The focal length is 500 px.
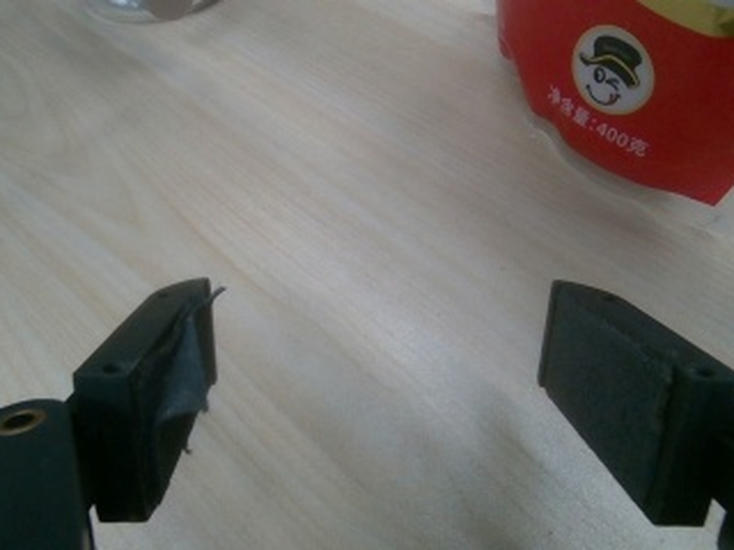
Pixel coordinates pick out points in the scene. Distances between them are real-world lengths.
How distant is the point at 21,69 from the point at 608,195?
0.760 feet

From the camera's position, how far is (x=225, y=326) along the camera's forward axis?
140 mm

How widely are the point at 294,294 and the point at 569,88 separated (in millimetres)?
97

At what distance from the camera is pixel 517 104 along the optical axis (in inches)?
6.97

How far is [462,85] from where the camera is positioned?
182 mm

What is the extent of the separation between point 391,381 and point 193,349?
65 mm

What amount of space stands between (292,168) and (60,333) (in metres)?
0.088

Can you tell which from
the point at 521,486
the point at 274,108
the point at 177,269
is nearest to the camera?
the point at 521,486

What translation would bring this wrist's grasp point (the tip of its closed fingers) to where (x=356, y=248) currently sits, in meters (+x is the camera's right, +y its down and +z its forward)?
(-0.004, -0.015, 0.038)

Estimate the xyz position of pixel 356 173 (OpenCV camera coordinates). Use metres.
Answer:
(-0.004, -0.034, 0.165)

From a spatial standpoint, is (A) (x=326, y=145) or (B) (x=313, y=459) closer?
(B) (x=313, y=459)

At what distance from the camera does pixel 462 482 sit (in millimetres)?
119

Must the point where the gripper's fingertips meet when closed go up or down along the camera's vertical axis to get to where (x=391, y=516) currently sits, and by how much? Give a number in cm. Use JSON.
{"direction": "down", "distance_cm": 5.0}

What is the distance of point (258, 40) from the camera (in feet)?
0.655

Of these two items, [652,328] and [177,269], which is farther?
[177,269]

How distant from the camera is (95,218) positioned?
0.160m

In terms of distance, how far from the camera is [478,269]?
14.6 cm

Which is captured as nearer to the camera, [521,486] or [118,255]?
[521,486]

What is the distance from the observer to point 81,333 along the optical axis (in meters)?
0.140

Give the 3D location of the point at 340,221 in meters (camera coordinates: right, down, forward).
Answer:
(-0.009, -0.017, 0.156)

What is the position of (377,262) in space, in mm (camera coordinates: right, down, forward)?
(3, -4, 148)

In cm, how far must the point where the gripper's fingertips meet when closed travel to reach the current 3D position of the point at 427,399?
3.3

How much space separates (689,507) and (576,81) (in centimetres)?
11.0

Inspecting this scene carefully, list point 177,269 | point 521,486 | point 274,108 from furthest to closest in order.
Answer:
point 274,108, point 177,269, point 521,486

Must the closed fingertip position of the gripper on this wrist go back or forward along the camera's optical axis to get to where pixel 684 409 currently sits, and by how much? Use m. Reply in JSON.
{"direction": "back", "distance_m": 0.047}

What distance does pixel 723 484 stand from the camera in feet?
0.219

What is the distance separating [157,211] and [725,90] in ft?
0.507
